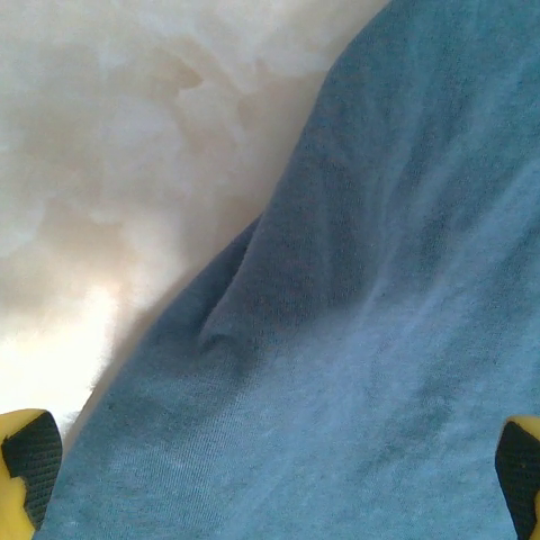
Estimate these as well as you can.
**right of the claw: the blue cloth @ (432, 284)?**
Yes

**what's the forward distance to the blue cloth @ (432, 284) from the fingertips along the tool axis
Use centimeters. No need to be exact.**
Looks like 6 cm.

